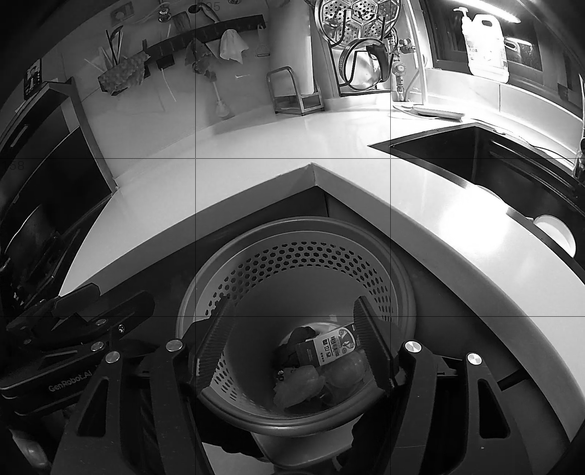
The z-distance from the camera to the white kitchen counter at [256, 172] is 0.31 m.
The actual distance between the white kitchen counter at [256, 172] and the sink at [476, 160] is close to 0.55 m.
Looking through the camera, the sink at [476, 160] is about 0.41 m away.
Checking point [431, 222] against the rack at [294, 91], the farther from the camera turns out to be the rack at [294, 91].
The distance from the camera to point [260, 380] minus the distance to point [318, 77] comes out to -0.19 m.
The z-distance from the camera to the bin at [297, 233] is 0.32 m.
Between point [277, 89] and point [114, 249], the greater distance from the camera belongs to point [277, 89].
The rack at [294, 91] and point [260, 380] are 0.73 m apart.
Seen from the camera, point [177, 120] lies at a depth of 0.61 m.
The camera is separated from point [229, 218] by 0.29 m.
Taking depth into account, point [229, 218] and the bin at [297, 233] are 0.10 m apart.
